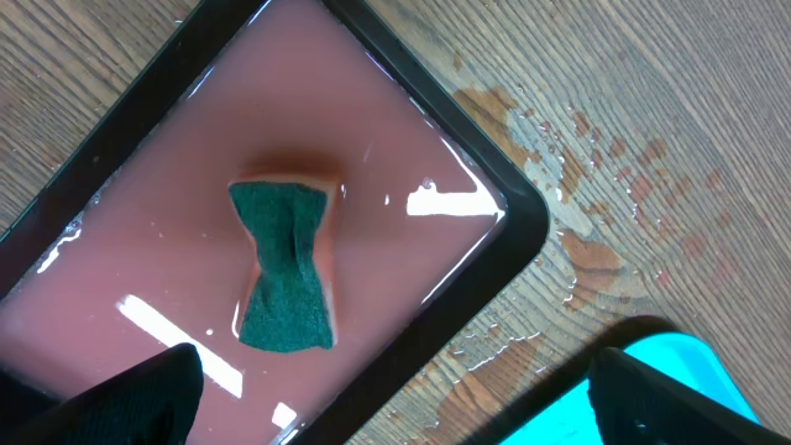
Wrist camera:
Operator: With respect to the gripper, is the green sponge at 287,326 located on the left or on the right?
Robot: left
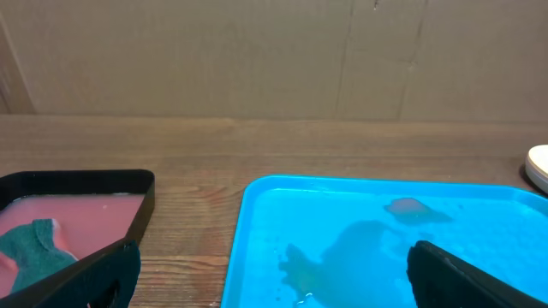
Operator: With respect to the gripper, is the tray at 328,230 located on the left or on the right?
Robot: right
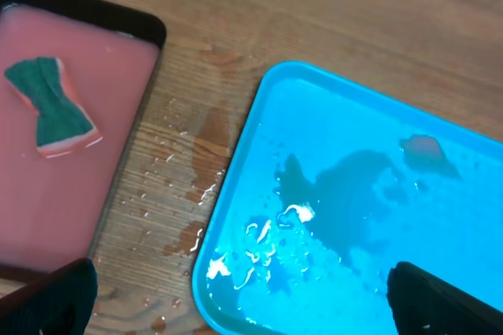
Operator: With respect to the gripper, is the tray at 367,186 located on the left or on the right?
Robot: right
